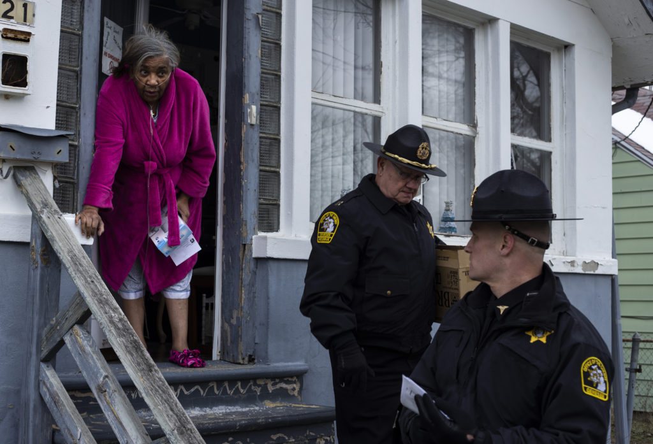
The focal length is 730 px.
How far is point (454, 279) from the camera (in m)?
3.541
